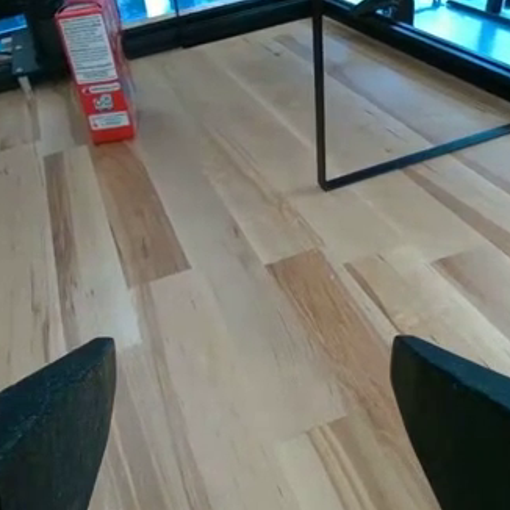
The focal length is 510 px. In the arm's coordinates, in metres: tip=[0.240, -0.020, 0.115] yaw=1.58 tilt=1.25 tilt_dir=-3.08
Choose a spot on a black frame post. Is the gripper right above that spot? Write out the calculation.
Black frame post: pixel (329, 183)
Where the gripper would land: below the image
Error right in the image ≈ 0.059 m
Error up in the image ≈ 0.269 m
Image right, in the arm's axes = (cos(yaw), sin(yaw)) = (cos(1.58), sin(1.58)) = (-0.009, 1.000)
Image up, in the arm's axes = (-sin(yaw), cos(yaw)) = (-1.000, -0.009)
Move = error right · image right + error up · image up = 0.059 · (-0.009, 1.000) + 0.269 · (-1.000, -0.009) = (-0.270, 0.057) m
Goal = tip + move = (0.240, -0.020) + (-0.270, 0.057) = (-0.030, 0.037) m
Distance to move = √((-0.270)² + 0.057²) = 0.276 m
Lined up (within 0.02 m)? 0.276 ≥ 0.02, so no
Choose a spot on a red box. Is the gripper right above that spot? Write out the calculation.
Red box: pixel (88, 24)
Where the gripper would land: below the image
Error right in the image ≈ -0.118 m
Error up in the image ≈ 0.384 m
Image right, in the arm's axes = (cos(yaw), sin(yaw)) = (cos(1.58), sin(1.58)) = (-0.009, 1.000)
Image up, in the arm's axes = (-sin(yaw), cos(yaw)) = (-1.000, -0.009)
Move = error right · image right + error up · image up = -0.118 · (-0.009, 1.000) + 0.384 · (-1.000, -0.009) = (-0.383, -0.121) m
Goal = tip + move = (0.240, -0.020) + (-0.383, -0.121) = (-0.143, -0.141) m
Distance to move = √((-0.383)² + (-0.121)²) = 0.402 m
Lined up (within 0.02 m)? 0.402 ≥ 0.02, so no
